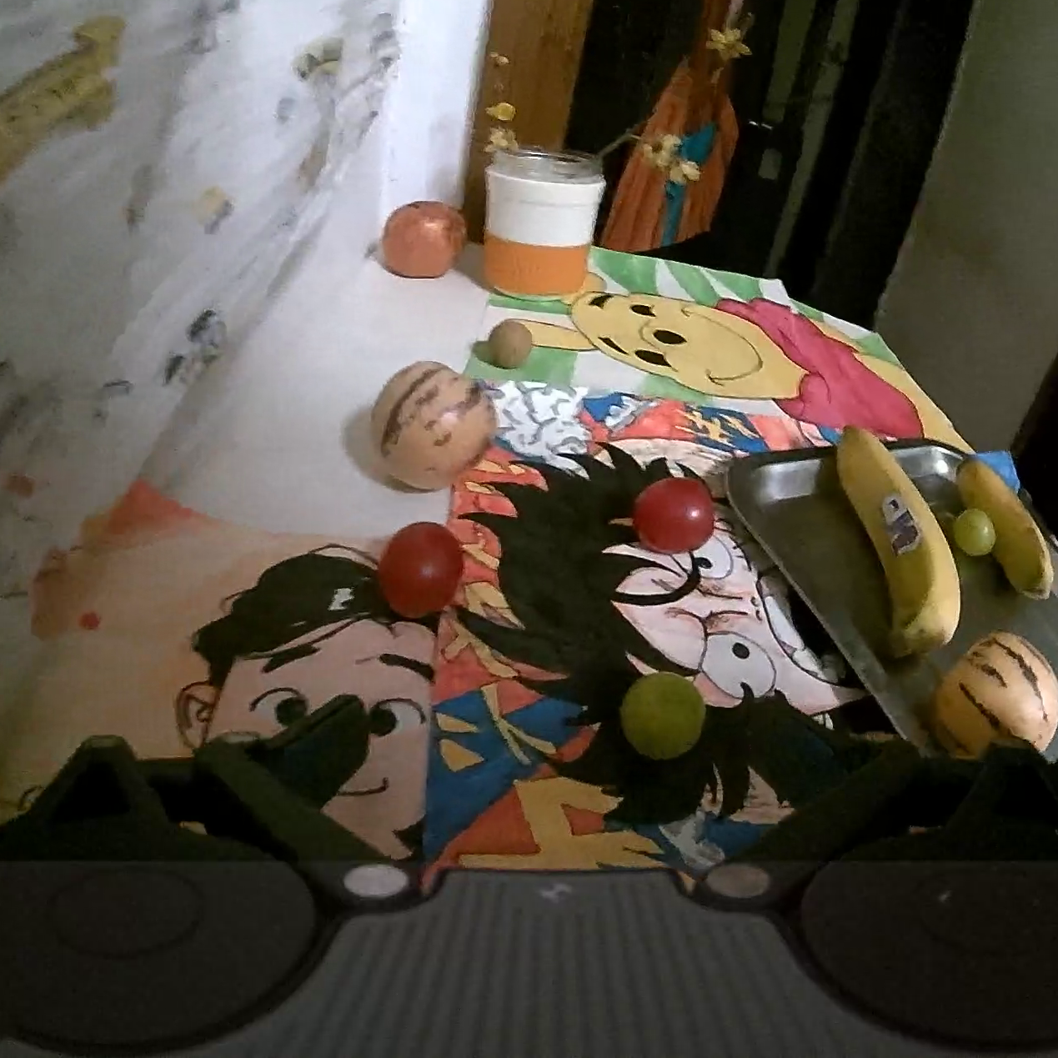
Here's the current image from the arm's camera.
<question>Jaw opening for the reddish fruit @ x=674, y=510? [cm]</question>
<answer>3.3 cm</answer>
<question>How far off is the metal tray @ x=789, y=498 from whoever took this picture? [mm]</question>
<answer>295 mm</answer>
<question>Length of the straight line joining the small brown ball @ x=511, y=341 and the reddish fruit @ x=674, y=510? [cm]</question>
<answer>15.9 cm</answer>
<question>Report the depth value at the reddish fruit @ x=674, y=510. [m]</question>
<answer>0.237 m</answer>
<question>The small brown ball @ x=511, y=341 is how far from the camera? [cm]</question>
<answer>33.6 cm</answer>
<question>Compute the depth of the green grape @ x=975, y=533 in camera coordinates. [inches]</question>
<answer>10.9 in</answer>
